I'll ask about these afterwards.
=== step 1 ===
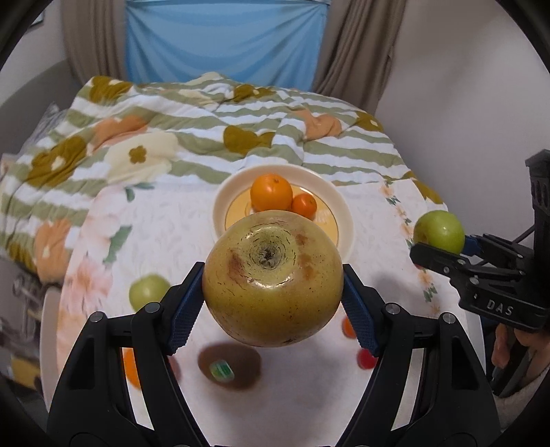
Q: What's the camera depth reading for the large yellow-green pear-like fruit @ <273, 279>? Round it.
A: 0.08 m.
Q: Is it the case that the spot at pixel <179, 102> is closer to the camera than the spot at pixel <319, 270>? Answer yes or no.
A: No.
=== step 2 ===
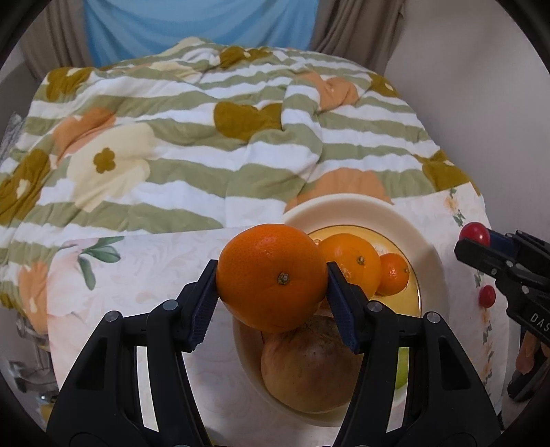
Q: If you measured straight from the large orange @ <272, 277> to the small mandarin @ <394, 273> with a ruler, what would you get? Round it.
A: 0.12 m.
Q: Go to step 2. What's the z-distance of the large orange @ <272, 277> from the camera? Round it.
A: 0.09 m.
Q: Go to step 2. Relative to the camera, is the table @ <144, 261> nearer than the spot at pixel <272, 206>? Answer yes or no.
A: Yes.
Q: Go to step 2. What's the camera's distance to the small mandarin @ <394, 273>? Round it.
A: 0.15 m.
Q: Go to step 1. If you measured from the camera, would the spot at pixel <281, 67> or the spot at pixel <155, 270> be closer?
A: The spot at pixel <155, 270>.
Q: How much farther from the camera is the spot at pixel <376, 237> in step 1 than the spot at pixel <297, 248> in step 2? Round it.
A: 0.22 m.
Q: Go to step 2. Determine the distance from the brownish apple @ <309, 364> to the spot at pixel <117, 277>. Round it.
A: 0.18 m.
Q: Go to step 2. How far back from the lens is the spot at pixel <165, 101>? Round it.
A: 0.51 m.
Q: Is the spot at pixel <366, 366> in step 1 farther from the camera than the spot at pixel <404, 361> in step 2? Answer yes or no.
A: Yes.
